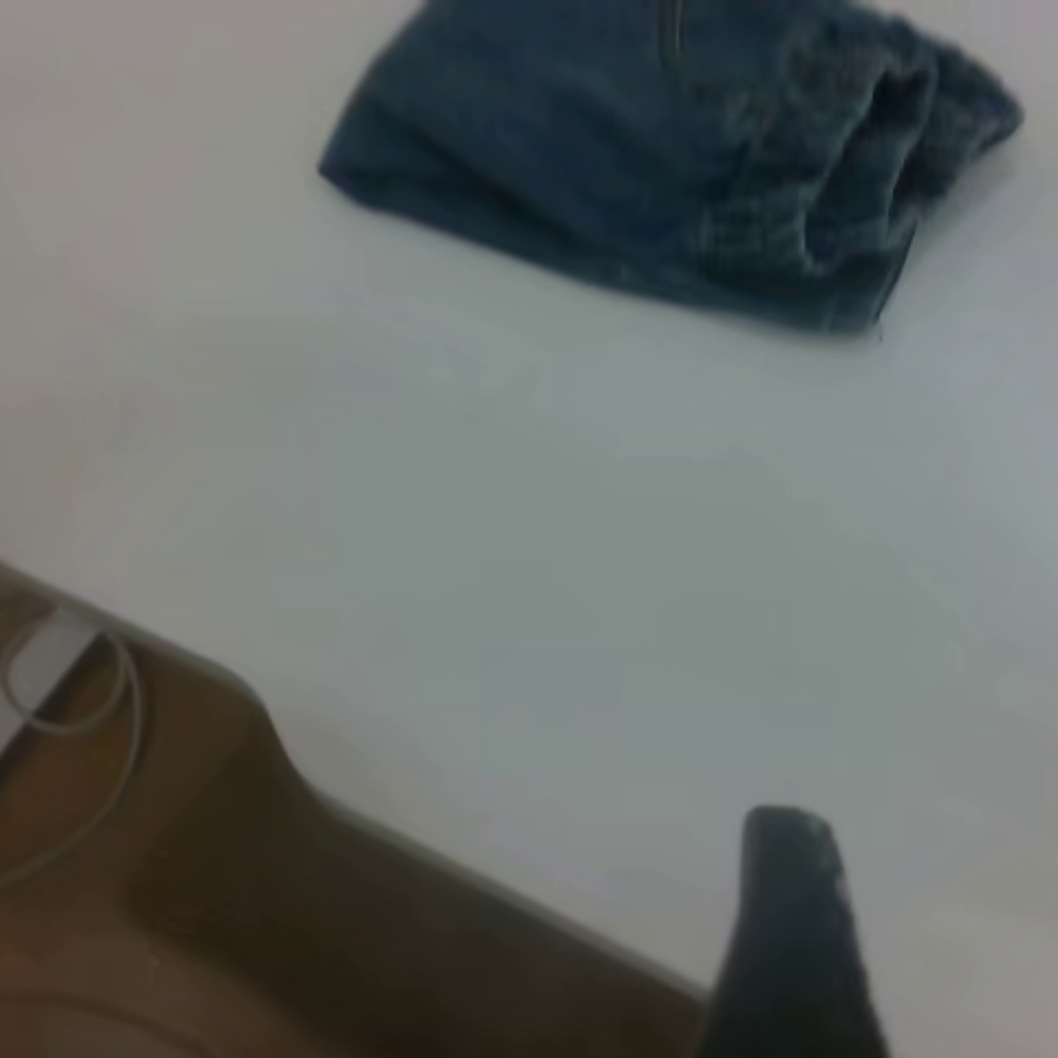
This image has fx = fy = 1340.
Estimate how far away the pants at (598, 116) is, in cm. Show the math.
Actual span ≈ 26.9 cm
Opposite edges: (369, 68), (947, 191)
Apparent span = √((947 − 369)² + (191 − 68)²) = 591 px
Depth = focal length × actual span / apparent span = 1340 × 26.9 / 591 = 61.0 cm
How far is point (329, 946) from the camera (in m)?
1.28
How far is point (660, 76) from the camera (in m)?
0.60
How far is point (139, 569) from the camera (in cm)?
51.5
